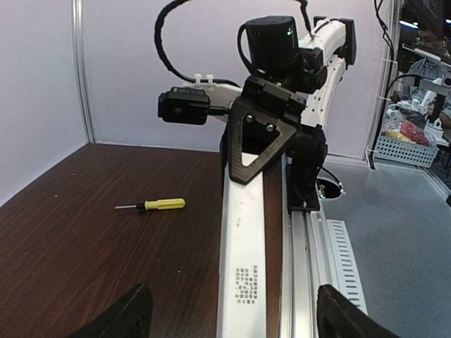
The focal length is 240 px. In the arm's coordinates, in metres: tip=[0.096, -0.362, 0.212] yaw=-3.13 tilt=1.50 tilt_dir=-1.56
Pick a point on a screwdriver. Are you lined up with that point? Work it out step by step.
Screwdriver: at (176, 203)
Going straight down, the gripper lands: below the picture
Offset right in the picture ≈ -0.112 m
Offset up in the picture ≈ 0.325 m
Picture right, in the arm's axes = (cos(yaw), sin(yaw)) = (cos(-3.13), sin(-3.13)) = (-1.000, -0.012)
Picture up, in the arm's axes = (-sin(yaw), cos(yaw)) = (0.012, -1.000)
Move = offset right × picture right + offset up × picture up = -0.112 × (-1.000, -0.012) + 0.325 × (0.012, -1.000) = (0.116, -0.324) m
New position = tip + move = (0.096, -0.362) + (0.116, -0.324) = (0.212, -0.686) m
Length of the move = √(0.116² + (-0.324)²) = 0.344 m
Lined up (within 0.02 m)? 0.344 ≥ 0.02, so no
